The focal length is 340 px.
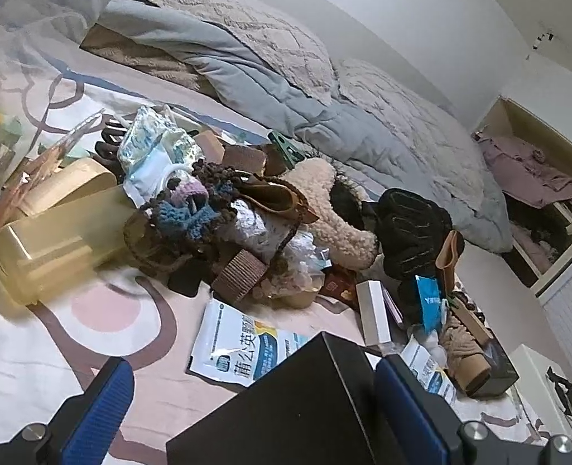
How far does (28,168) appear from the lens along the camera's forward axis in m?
0.158

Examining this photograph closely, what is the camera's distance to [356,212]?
367 millimetres

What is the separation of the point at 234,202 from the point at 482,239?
112.6 cm

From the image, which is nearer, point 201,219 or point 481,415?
point 201,219

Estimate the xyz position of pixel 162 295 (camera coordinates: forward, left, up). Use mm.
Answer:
(235, 90, -45)

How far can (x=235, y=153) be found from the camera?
0.331 metres

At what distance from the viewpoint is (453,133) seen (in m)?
1.121

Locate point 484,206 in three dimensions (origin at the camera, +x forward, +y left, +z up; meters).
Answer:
(1.113, -0.733, 0.113)

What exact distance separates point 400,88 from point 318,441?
45.05 inches

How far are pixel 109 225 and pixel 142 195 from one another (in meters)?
0.032

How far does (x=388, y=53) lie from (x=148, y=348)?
1.392m

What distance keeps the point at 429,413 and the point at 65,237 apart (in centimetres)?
21.5

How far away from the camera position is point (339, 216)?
328 mm

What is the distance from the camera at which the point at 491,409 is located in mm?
361

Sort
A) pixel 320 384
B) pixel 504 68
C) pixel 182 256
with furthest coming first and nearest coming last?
pixel 504 68
pixel 182 256
pixel 320 384

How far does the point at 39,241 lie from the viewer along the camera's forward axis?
0.165 meters

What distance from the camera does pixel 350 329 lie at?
0.332m

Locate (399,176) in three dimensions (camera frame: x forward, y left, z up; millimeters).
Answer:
(953, -329, 167)

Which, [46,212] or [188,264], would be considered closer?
[46,212]

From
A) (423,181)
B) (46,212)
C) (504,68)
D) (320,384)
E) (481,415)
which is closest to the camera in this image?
(320,384)

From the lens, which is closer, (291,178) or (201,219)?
(201,219)

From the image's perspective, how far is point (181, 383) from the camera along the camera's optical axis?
18.6 cm

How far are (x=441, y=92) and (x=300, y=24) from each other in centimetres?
86.8
